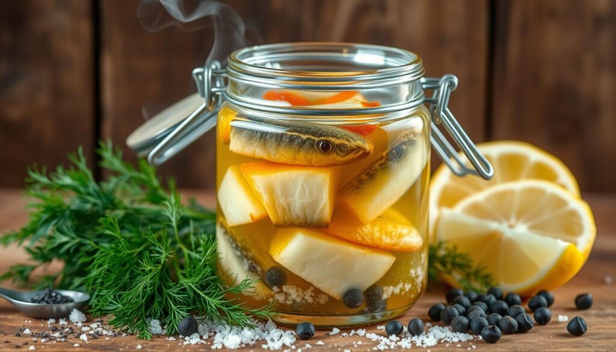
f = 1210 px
Give me the range from the camera to the jar rim.

563 millimetres

What distance is the glass jar from the camera at?

482 millimetres

Determine whether the spot at pixel (464, 65) is located at a distance greater than 930 millimetres from the camera.

no

